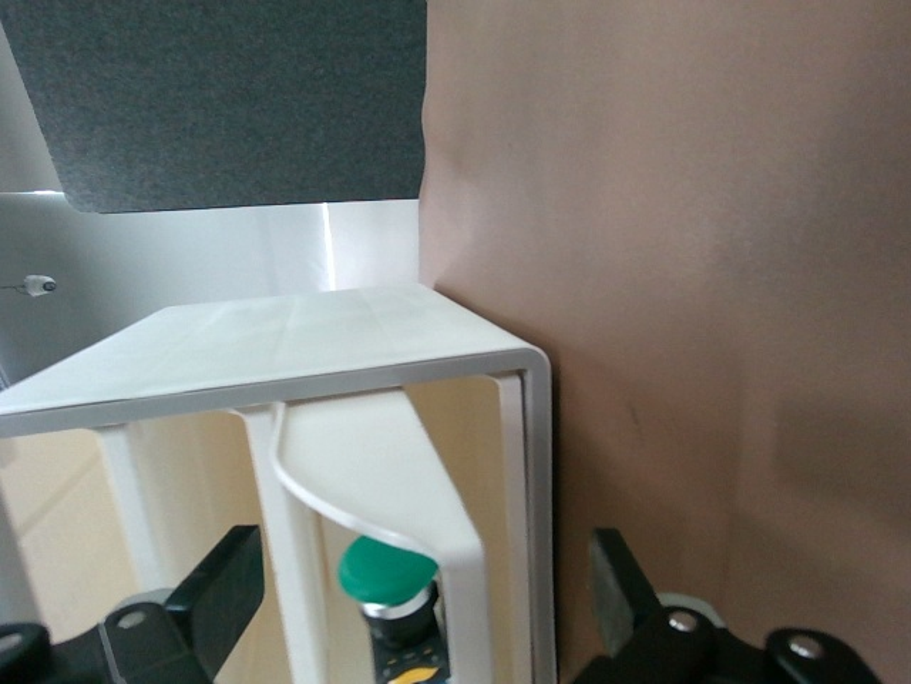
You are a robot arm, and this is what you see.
Query: Would the green-capped button near [377, 573] remain out ahead of the end effector after it moves 92 mm forward? Answer yes or no.
Result: No.
Query: You're trying to reach the green-capped button near [377, 573]. Move left or right?
Result: The green-capped button near [377, 573] is positioned to the gripper's left.
Query: What vertical correction in the tool frame aligns the tool tip with the green-capped button near [377, 573]? [mm]
Result: The vertical component of the green-capped button near [377, 573]'s offset from the gripper axis, in the wrist image, is 25 mm down.
